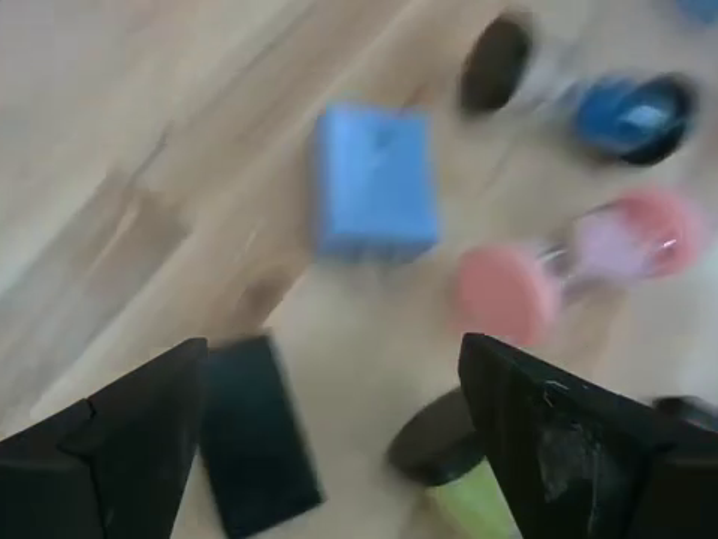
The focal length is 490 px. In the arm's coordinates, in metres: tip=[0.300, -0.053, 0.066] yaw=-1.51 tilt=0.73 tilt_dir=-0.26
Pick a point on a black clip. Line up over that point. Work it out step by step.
Black clip: at (256, 436)
Where the gripper would land: (277, 389)
Gap right in the picture ≈ -0.006 m
Gap up in the picture ≈ -0.016 m
Picture right, in the arm's axes = (cos(yaw), sin(yaw)) = (cos(-1.51), sin(-1.51)) = (0.061, -0.998)
Picture up, in the arm's axes = (-sin(yaw), cos(yaw)) = (0.998, 0.061)
Move = gap right × picture right + gap up × picture up = -0.006 × (0.061, -0.998) + (-0.016) × (0.998, 0.061) = (-0.016, 0.005) m
Target = tip + move = (0.300, -0.053) + (-0.016, 0.005) = (0.284, -0.048) m
Length of the move = √((-0.016)² + 0.005²) = 0.017 m
Already lined up (within 0.02 m)? 0.017 < 0.02, so yes
